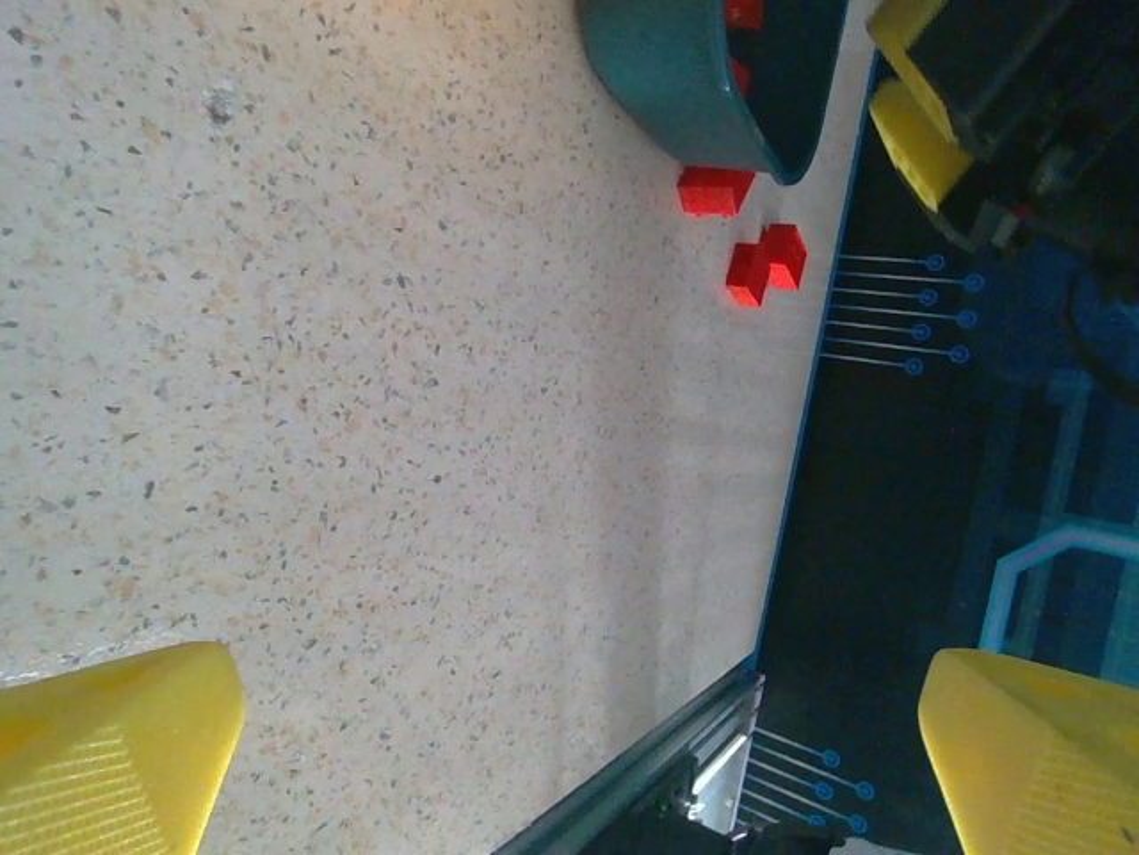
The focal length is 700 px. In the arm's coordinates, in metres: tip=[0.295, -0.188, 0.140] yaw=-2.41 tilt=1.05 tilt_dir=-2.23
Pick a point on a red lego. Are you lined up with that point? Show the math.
Red lego: pixel (709, 191)
Where the gripper would land, going straight down: (96, 488)
Offset right in the picture: about 0.308 m
Offset up in the picture: about 0.066 m
Picture right, in the arm's axes = (cos(yaw), sin(yaw)) = (cos(-2.41), sin(-2.41)) = (-0.744, -0.668)
Picture up, in the arm's axes = (-sin(yaw), cos(yaw)) = (0.668, -0.744)
Move = offset right * picture right + offset up * picture up = 0.308 * (-0.744, -0.668) + 0.066 * (0.668, -0.744) = (-0.185, -0.255) m
Goal = tip + move = (0.295, -0.188) + (-0.185, -0.255) = (0.110, -0.443) m
Length of the move = sqrt((-0.185)^2 + (-0.255)^2) = 0.315 m
Lined up (within 0.02 m)? 0.315 >= 0.02, so no
